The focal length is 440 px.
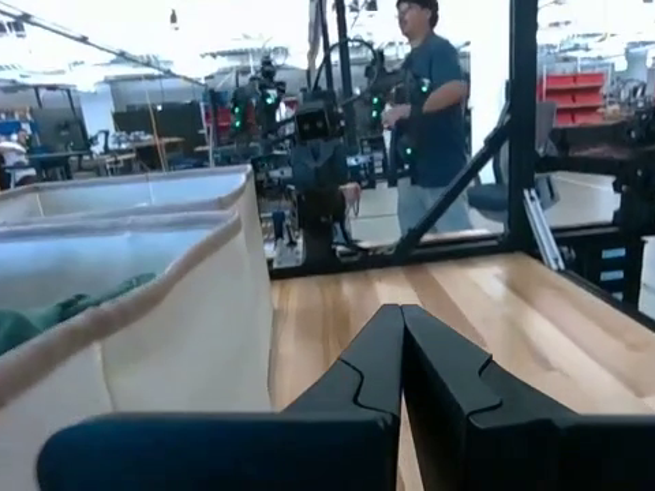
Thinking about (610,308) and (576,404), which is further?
(610,308)

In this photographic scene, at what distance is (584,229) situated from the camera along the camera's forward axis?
2.627 ft

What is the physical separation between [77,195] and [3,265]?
0.27 metres

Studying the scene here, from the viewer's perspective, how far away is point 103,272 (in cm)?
31.2

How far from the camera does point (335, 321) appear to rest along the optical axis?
0.58 meters

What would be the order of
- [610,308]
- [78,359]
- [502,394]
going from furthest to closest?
[610,308] → [78,359] → [502,394]

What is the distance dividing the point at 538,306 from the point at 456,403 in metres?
0.56

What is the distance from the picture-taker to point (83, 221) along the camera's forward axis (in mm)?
311

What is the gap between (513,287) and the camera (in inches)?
24.61

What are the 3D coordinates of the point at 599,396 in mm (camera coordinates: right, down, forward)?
(245, 136, 374)

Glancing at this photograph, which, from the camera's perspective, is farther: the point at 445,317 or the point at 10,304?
the point at 445,317

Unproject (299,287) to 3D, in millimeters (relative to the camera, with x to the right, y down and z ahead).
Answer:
(-43, 67, 721)

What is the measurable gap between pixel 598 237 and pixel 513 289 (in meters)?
0.29

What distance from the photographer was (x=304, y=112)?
1.951 feet

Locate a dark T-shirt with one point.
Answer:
[430,116]

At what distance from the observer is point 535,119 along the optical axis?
2.315ft

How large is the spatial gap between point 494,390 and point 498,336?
1.567 ft

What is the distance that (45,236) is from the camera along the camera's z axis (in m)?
0.31
